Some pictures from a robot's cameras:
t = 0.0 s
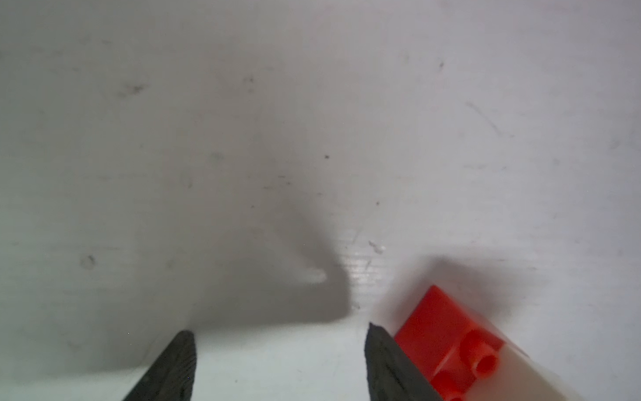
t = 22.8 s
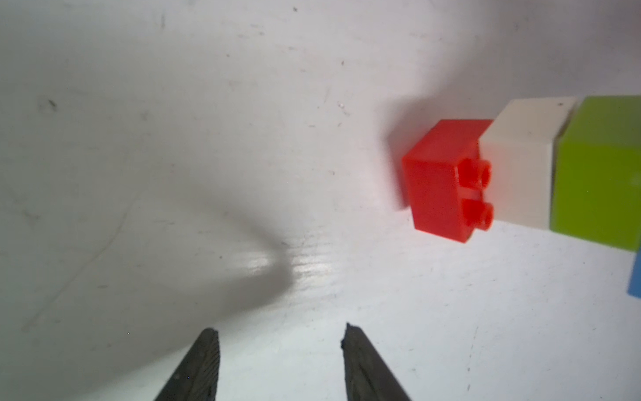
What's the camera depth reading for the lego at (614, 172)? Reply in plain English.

It's about 3.3 inches away.

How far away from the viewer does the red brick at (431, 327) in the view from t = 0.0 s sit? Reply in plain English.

4.3 inches.

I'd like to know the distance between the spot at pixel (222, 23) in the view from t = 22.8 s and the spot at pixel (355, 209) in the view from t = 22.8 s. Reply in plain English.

Looks like 3.0 inches.

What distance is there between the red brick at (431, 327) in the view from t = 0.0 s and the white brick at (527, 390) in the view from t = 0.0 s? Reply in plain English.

approx 1.1 inches

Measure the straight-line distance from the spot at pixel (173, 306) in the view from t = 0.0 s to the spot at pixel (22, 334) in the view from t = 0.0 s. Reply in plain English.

It's about 1.7 inches.

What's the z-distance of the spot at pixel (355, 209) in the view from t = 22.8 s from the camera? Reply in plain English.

Close to 4.6 inches.

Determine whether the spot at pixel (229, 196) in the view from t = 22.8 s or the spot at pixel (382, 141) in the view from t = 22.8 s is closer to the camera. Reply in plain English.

The spot at pixel (229, 196) in the view from t = 22.8 s sits closer.

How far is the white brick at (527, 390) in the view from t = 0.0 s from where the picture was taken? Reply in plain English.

Somewhere near 3.9 inches.

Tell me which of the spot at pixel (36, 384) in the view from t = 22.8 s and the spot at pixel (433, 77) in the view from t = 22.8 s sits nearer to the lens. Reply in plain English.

The spot at pixel (36, 384) in the view from t = 22.8 s sits closer.

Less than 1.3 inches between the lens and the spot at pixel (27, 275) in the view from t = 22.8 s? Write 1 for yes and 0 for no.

0

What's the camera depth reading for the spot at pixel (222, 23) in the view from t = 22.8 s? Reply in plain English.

Around 3.1 inches.

